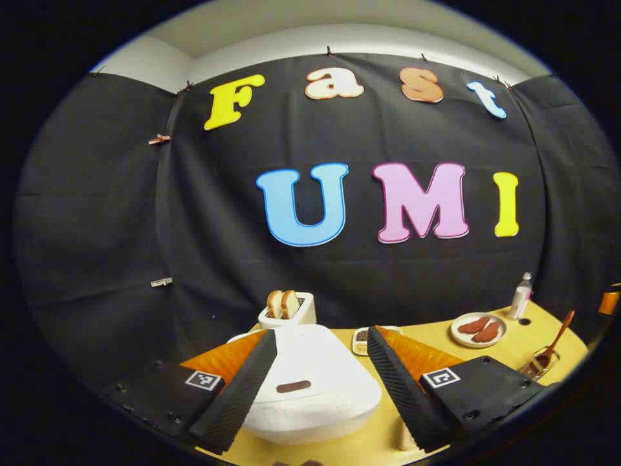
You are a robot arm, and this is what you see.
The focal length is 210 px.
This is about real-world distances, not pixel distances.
Distance of the spot at pixel (288,313) relative to the spot at pixel (245,97)?
=> From the spot at pixel (245,97) to the spot at pixel (288,313) it is 100.2 cm.
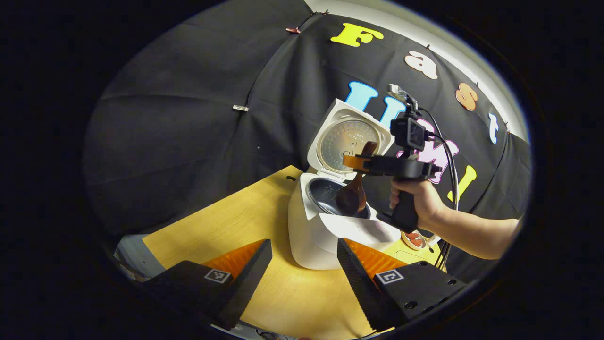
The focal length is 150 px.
Distance of the spot at pixel (210,189) relative to the spot at pixel (185,225)?
=> From the spot at pixel (185,225) to the spot at pixel (210,189) it is 65.6 cm.
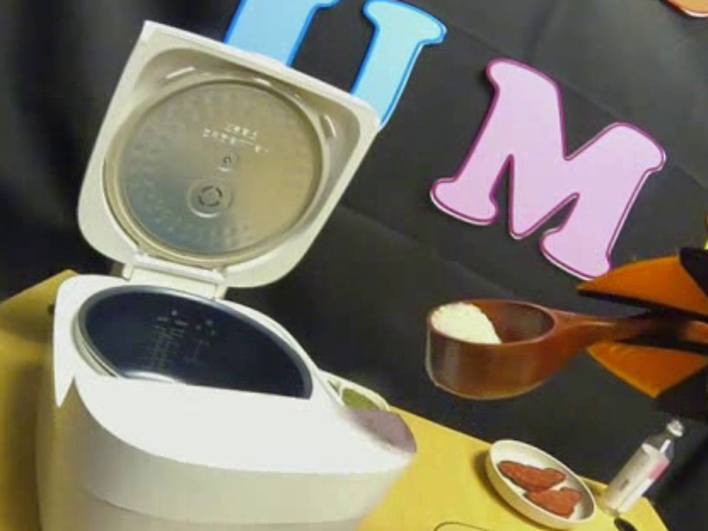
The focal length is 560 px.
Distance of the spot at pixel (2,284) relative to the spot at pixel (388,125)?
=> From the spot at pixel (388,125) to the spot at pixel (2,284) it is 69.9 cm.
